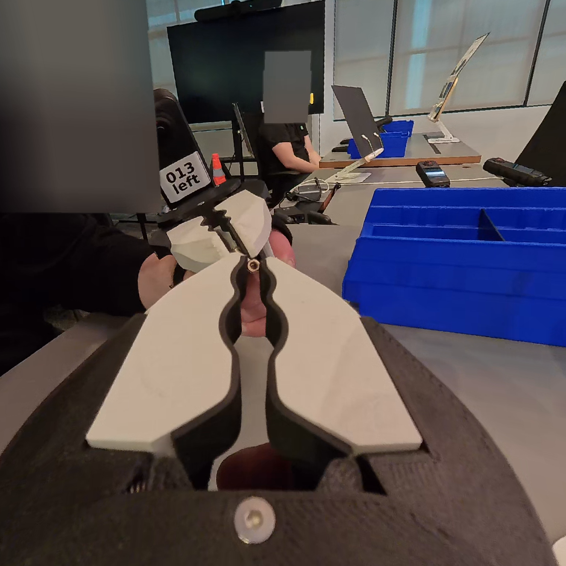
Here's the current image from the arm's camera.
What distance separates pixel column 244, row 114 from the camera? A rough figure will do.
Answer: about 209 centimetres
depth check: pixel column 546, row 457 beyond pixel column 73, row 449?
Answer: yes
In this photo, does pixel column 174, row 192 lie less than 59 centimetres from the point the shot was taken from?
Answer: yes
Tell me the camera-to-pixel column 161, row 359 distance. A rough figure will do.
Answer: about 8 centimetres
